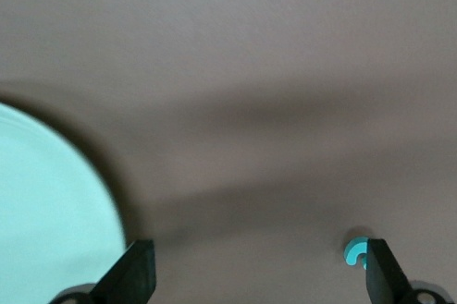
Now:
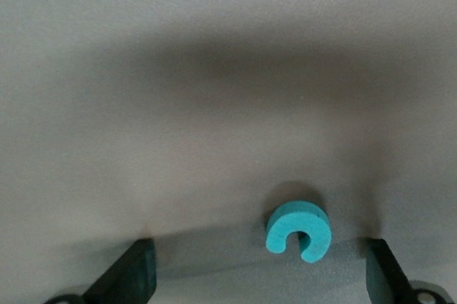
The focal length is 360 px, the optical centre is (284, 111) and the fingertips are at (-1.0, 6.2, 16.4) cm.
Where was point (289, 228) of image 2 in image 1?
[359, 251]
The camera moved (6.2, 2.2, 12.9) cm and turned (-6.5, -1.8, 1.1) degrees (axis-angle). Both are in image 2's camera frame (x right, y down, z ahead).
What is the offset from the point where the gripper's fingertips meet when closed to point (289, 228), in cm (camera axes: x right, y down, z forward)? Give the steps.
Same point in image 1: (359, 251)
Lens distortion: small
Without the rotation = (359, 251) rotated by (6.5, 1.8, -1.1) degrees = (370, 205)
Shift in x = 370 − 289 = 81 px
Pixels from centre = 370 − 284 = 86 px
Depth = (focal length × move right − pixels from centre × move ahead) ÷ shift = (360 × 6.2 − 86 × 12.9) ÷ 81 = (2232 − 1109.4) ÷ 81 = 1122.6 ÷ 81 = 13.9 cm
Right of the camera = (x − centre x) × depth ÷ focal length = (289 − 284) × 13.9 ÷ 360 = 0.2 cm
Down from the camera = (y − centre y) × depth ÷ focal length = (228 − 111) × 13.9 ÷ 360 = 4.5 cm
From the fingertips = (right, down, depth) − fingertips = (0.2, 4.5, 13.9) − (-1.0, 6.2, 16.4) = (1.2, -1.7, -2.5) cm
Is that point where the fingertips would close? no
